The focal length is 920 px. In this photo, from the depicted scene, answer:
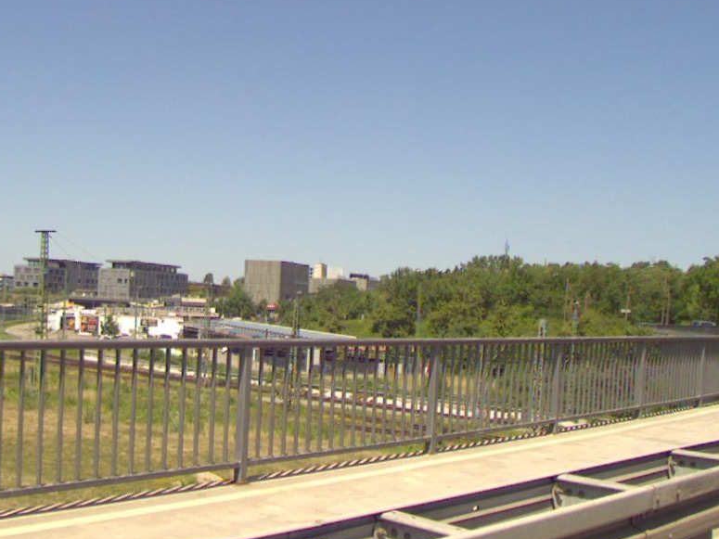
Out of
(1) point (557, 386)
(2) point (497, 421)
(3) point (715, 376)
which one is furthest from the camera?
(3) point (715, 376)

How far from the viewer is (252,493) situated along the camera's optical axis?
146 ft

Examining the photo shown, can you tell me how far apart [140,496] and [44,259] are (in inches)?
1464

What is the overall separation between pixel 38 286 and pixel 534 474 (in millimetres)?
71209

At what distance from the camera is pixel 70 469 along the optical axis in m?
46.5

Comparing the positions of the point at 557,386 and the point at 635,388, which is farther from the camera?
the point at 635,388

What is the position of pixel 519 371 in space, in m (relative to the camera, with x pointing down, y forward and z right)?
(0.98, 9.49, 1.54)

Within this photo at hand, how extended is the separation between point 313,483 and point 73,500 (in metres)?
13.3

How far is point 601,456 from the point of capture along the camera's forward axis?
8675mm

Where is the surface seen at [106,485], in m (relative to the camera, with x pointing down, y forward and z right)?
(10.14, 43.15, -12.30)

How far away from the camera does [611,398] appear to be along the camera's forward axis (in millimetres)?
11207

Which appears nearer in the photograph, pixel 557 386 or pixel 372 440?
pixel 372 440

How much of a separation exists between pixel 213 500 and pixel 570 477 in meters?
36.7

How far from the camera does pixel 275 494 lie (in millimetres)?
44563

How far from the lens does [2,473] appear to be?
43.6 meters

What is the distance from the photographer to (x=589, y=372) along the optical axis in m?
10.7

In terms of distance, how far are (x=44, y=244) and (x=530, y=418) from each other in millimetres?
69387

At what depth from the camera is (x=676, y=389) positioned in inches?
512

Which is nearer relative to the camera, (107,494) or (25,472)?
(107,494)

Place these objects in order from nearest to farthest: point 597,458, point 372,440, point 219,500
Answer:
point 372,440
point 597,458
point 219,500

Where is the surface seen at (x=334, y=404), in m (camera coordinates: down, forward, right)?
(1.00, 7.10, -0.20)

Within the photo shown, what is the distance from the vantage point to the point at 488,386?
29.4 ft

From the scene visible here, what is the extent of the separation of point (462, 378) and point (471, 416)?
39 centimetres
